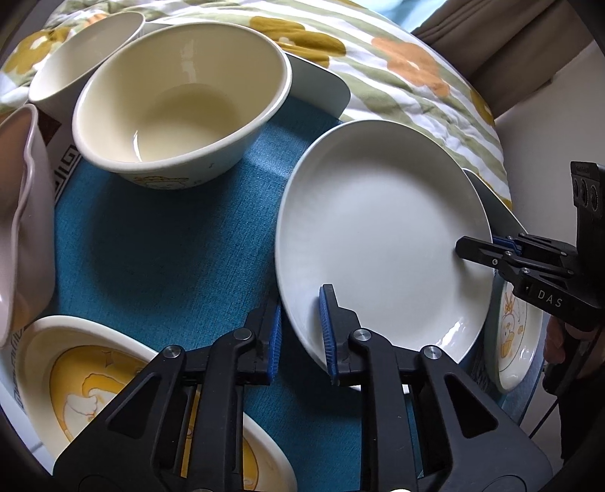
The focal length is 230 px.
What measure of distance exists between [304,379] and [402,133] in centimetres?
17.5

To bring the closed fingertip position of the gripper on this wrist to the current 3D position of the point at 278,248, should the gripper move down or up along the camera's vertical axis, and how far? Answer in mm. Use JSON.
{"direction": "up", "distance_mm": 27}

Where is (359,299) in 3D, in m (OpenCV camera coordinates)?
(0.034, 0.040, 0.132)

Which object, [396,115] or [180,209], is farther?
[396,115]

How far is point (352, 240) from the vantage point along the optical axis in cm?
14.1

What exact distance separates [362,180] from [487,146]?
28.81 inches

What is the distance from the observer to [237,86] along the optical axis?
0.386 ft

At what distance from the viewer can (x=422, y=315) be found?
0.14 m

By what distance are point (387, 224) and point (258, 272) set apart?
0.295 ft

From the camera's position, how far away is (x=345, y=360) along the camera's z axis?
0.223ft

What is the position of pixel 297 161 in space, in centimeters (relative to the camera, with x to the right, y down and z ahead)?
(-0.4, -4.6, 14.8)

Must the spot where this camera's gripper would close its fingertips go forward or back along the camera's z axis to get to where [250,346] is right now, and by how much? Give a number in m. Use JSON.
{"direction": "back", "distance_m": 0.057}

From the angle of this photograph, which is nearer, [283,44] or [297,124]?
[297,124]

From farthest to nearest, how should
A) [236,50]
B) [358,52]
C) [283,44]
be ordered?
1. [358,52]
2. [283,44]
3. [236,50]

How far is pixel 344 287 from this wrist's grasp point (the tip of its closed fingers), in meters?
0.03

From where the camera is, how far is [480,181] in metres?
0.15

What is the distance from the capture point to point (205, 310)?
0.11 m

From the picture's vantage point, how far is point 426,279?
14.9 centimetres

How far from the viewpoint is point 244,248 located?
127 millimetres

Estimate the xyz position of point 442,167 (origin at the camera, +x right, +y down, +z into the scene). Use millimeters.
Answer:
(112, -51, 157)

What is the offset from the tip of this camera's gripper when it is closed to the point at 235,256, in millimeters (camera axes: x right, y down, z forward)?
(-37, -22, -6)

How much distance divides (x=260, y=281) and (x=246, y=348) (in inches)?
2.16

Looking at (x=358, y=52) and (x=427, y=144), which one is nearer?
(x=427, y=144)

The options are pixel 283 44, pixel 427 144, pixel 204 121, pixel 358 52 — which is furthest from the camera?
pixel 358 52

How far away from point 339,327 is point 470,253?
0.445ft

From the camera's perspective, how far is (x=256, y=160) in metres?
0.14

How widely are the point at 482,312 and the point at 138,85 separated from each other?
286 mm
